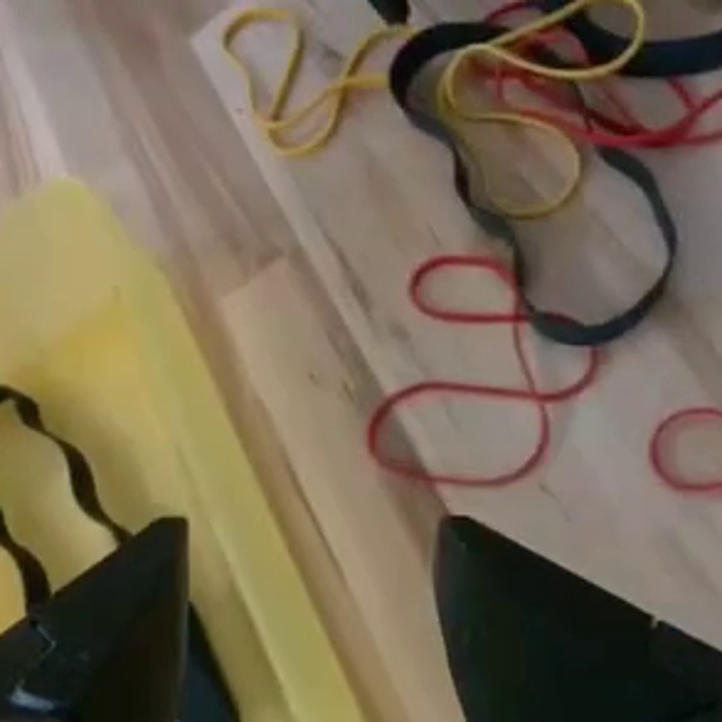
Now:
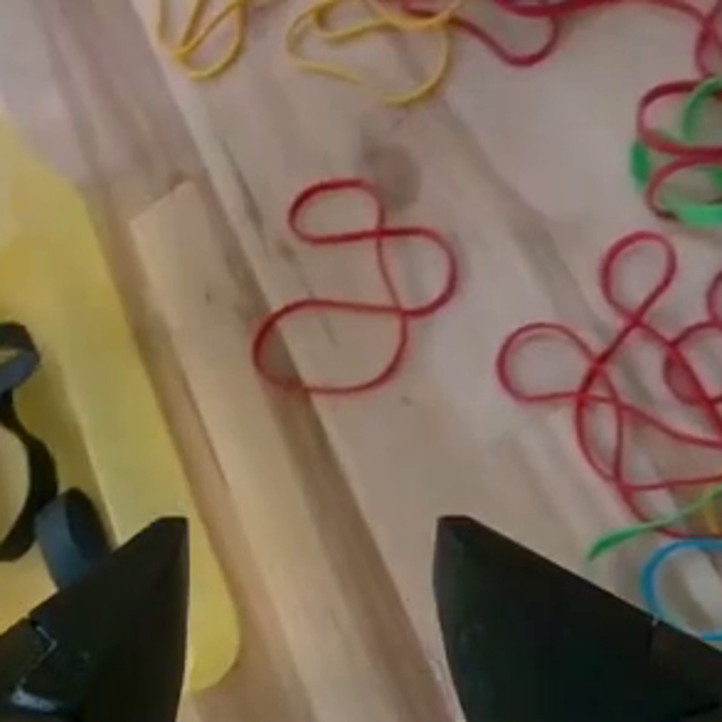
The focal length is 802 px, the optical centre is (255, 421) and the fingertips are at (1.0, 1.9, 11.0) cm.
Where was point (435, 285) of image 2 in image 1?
[575, 368]
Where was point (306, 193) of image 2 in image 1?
[425, 267]
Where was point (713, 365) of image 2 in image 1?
out of view
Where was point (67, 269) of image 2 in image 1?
[152, 348]
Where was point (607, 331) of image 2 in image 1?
out of view
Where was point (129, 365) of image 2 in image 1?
[227, 448]
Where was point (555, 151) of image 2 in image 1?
[696, 232]
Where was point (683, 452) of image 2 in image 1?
out of view
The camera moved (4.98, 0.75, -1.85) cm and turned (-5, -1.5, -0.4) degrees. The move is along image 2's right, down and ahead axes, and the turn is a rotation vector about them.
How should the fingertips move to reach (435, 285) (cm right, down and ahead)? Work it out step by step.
In image 1: (575, 368)
Lens distortion: small
With the camera's turn undone = (575, 368) rotated by (5, 1.5, 0.4) degrees = (603, 299)
Parallax in x = 603 - 435 = 168 px
Pixels from centre = 603 - 255 = 348 px
Depth = (focal length * move right - pixels from centre * move ahead) / parallax = (802 * 4.98 - 348 * (-1.85)) / 168 = (3993.96 - (-643.8)) / 168 = 4637.76 / 168 = 27.6 cm
Right of the camera = (x - centre x) * depth / focal length = (435 - 255) * 27.6 / 802 = 6.2 cm
Down from the camera = (y - centre y) * depth / focal length = (285 - 421) * 27.6 / 802 = -4.7 cm
Offset = (right, down, depth) - fingertips = (6.2, -4.7, 27.6) - (1.0, 1.9, 11.0) = (5.2, -6.6, 16.6) cm
Is that point where the fingertips would close? no
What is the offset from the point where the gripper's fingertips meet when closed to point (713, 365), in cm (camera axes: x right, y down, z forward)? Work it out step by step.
In image 1: out of view, so can't triangulate
Depth ≈ 23.1 cm
Right of the camera = (x - centre x) * depth / focal length = (713 - 255) * 23.1 / 802 = 13.2 cm
Down from the camera = (y - centre y) * depth / focal length = (365 - 421) * 23.1 / 802 = -1.6 cm
Offset = (right, down, depth) - fingertips = (13.2, -1.6, 23.1) - (1.0, 1.9, 11.0) = (12.2, -3.5, 12.1) cm
Is that point where the fingertips would close? no
